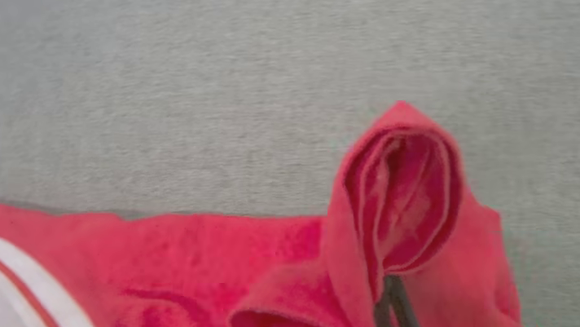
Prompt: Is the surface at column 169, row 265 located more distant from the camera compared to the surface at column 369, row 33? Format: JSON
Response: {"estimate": false}

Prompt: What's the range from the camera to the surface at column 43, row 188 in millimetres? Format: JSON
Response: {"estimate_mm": 267}

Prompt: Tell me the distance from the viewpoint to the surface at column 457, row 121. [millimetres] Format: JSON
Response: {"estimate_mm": 216}

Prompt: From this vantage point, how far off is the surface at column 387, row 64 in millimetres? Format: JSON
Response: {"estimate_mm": 241}

